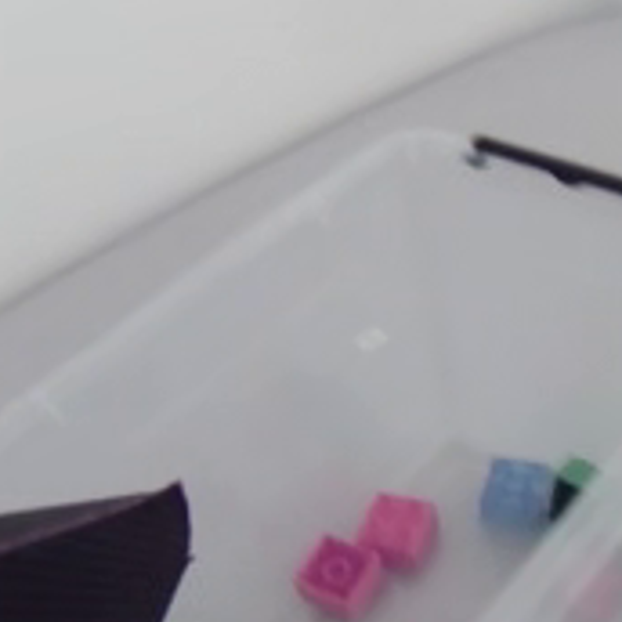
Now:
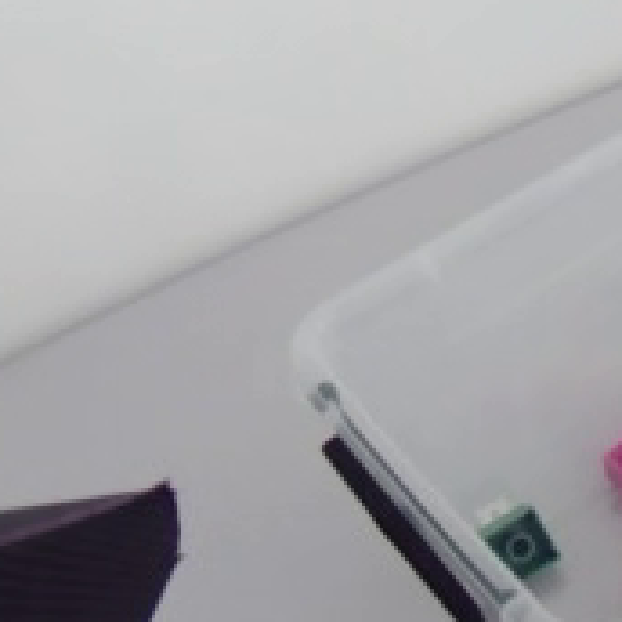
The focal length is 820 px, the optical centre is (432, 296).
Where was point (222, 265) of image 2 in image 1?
out of view
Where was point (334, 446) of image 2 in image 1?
out of view
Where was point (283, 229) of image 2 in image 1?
out of view
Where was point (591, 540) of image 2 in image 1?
out of view
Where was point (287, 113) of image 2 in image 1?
out of view
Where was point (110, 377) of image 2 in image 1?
out of view
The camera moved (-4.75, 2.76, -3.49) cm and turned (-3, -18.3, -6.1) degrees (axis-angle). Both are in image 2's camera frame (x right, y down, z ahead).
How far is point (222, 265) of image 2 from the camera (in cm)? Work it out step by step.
Same point in image 1: out of view, so can't triangulate
Depth by eye ≈ 70.8 cm
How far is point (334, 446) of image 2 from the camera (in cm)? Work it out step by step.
Same point in image 1: out of view, so can't triangulate
Depth by eye ≈ 29.1 cm
